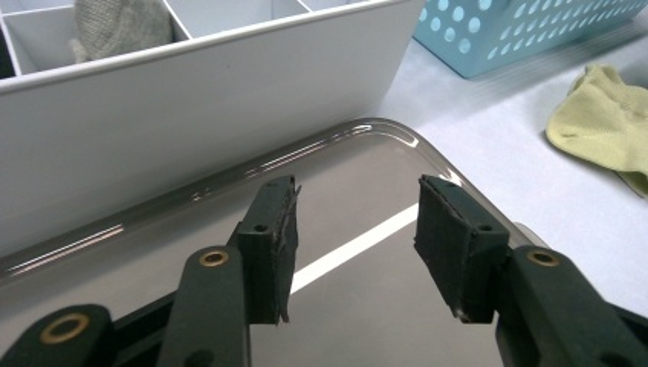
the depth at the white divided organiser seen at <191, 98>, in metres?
Estimated at 0.119 metres.
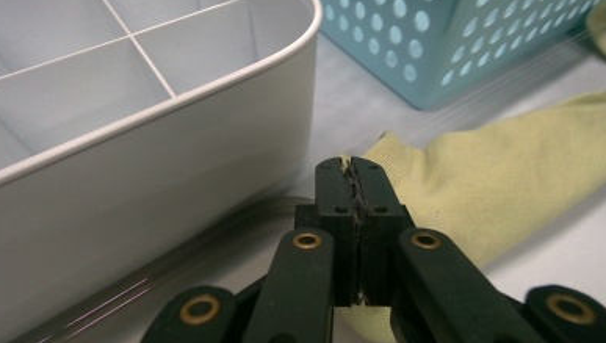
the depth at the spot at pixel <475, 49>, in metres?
Estimated at 0.176 metres.
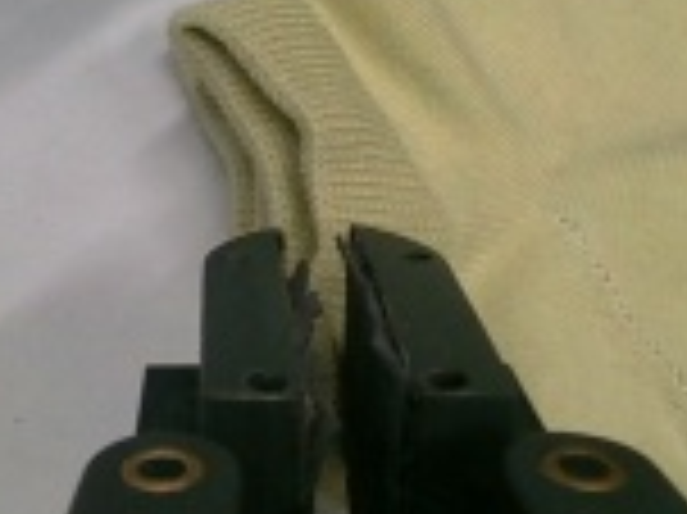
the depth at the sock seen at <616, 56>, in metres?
Estimated at 0.156 metres.
